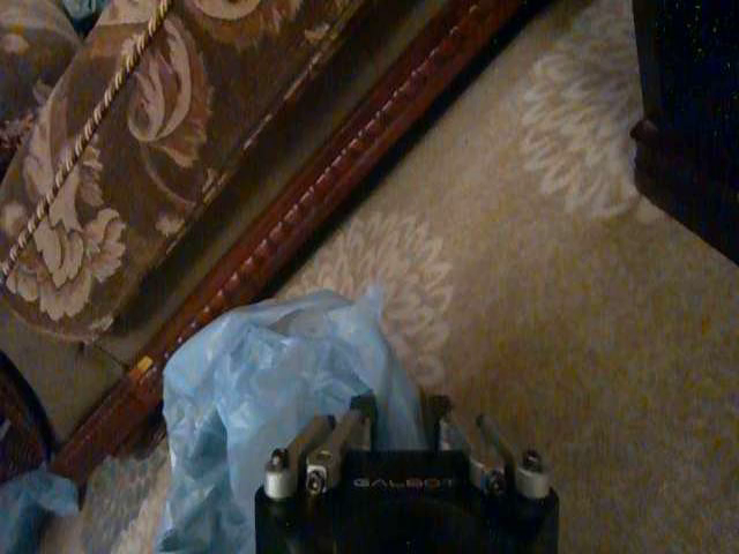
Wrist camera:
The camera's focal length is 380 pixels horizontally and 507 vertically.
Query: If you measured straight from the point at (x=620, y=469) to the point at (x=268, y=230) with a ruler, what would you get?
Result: 23.9 inches
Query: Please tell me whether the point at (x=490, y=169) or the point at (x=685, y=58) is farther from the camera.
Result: the point at (x=490, y=169)
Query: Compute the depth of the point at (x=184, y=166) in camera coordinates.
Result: 21.5 inches
